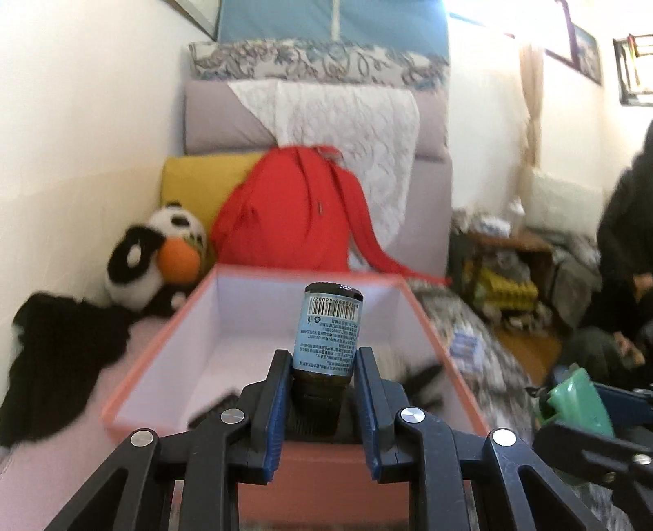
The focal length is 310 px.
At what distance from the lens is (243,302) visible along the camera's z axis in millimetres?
474

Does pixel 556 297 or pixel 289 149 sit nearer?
pixel 289 149

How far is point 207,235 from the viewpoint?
26.66 inches

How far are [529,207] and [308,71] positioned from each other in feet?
4.740

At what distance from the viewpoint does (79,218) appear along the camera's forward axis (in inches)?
17.16

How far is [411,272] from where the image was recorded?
865 mm

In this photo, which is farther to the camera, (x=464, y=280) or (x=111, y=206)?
(x=464, y=280)

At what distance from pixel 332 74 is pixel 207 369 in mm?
811

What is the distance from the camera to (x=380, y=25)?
0.838 m

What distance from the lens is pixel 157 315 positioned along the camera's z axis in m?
0.537

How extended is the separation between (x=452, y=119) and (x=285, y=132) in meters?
1.035

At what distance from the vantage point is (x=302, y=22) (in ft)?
2.683

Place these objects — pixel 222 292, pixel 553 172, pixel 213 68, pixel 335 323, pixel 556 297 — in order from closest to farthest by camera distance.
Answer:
1. pixel 335 323
2. pixel 222 292
3. pixel 213 68
4. pixel 556 297
5. pixel 553 172

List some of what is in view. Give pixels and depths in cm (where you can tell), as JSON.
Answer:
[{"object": "small brown bottle", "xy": [329, 327], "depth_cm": 9.9}, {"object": "red backpack", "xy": [294, 213], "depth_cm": 62.1}, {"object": "penguin plush", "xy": [159, 253], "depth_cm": 50.9}, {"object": "open pink box", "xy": [253, 311], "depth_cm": 48.0}, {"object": "black cloth", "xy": [61, 347]}, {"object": "tape measure", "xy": [580, 404]}]

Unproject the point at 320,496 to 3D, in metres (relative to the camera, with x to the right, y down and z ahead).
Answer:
(-0.005, 0.167, 0.190)

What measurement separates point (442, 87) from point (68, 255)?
3.494 feet

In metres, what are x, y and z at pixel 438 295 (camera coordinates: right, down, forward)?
(0.283, 0.046, 0.743)

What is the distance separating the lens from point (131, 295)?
502 mm
